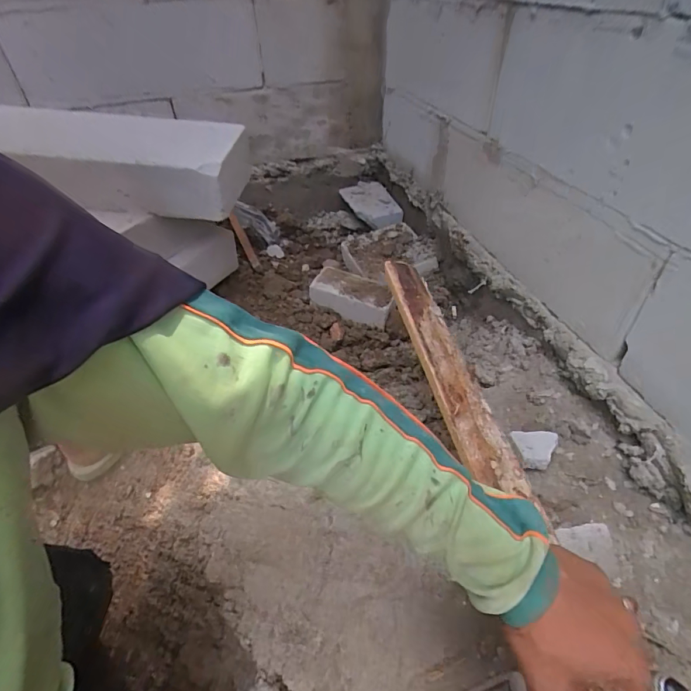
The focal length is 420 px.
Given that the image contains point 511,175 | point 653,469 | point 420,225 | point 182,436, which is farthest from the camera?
point 420,225

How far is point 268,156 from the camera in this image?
126.4 cm

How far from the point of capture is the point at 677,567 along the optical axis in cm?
48.7

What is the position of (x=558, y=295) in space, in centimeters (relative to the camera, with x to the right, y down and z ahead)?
(37.1, -8.7, 74.0)

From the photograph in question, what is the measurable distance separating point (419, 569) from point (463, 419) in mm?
184

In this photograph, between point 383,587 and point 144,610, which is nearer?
point 383,587

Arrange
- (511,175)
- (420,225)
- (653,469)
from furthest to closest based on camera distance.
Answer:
1. (420,225)
2. (511,175)
3. (653,469)

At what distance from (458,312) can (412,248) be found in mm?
215

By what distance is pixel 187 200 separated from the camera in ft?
2.46

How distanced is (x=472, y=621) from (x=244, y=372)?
41.2 cm

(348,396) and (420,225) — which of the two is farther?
(420,225)

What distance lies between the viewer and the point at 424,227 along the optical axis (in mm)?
1109

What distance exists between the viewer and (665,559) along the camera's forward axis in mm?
496

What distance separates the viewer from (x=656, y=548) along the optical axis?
1.667 ft

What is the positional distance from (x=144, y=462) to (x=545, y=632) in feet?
1.94

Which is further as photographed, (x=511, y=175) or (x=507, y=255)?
(x=507, y=255)

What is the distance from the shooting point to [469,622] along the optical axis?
472 mm

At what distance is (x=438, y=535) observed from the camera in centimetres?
31.1

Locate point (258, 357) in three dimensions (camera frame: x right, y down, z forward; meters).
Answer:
(-0.056, 0.008, 0.275)

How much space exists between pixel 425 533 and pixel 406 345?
0.68m

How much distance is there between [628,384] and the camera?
59.6cm

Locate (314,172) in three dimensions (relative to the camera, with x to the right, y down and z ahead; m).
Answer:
(-0.097, -0.537, 1.310)

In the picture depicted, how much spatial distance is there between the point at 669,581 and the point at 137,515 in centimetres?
68.5
